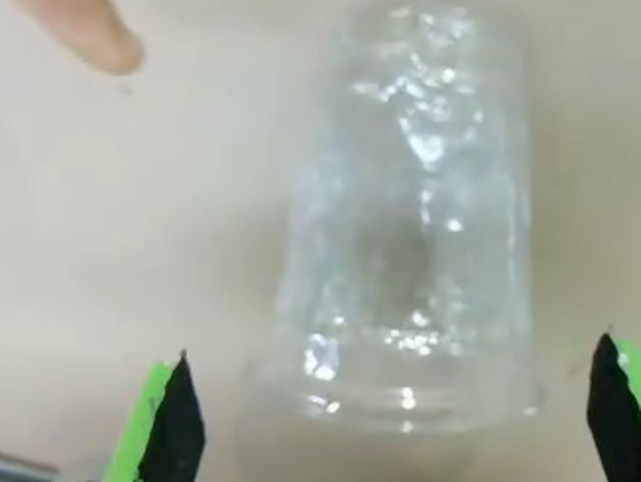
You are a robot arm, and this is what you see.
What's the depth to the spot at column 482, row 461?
Approx. 10.5 inches
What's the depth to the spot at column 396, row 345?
Approx. 9.7 inches
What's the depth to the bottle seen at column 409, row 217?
Approx. 9.3 inches
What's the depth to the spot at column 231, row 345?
Approx. 10.3 inches
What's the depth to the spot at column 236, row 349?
Approx. 10.3 inches
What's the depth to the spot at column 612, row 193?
Approx. 9.4 inches
